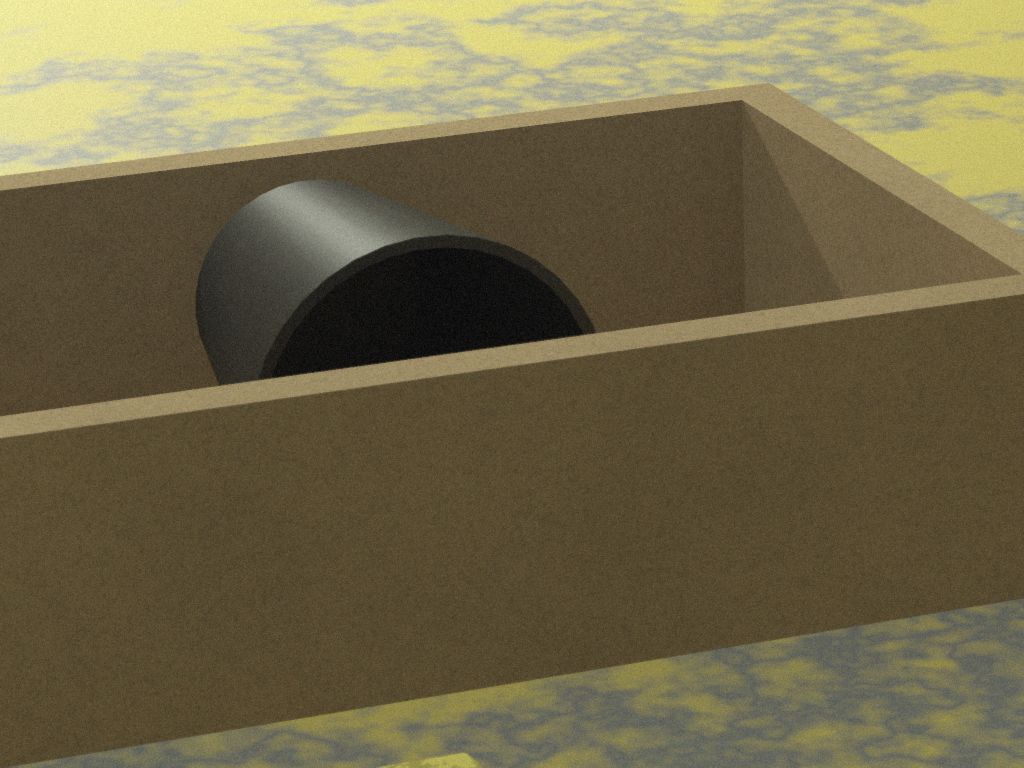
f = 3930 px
Between pixel (362,584) and pixel (510,147), the one closer to the camera is pixel (362,584).
Depth-wise, pixel (657,295) exceeds pixel (248,665) by 21.4 centimetres.
In camera coordinates, pixel (59,695) has a depth of 84.7 centimetres.
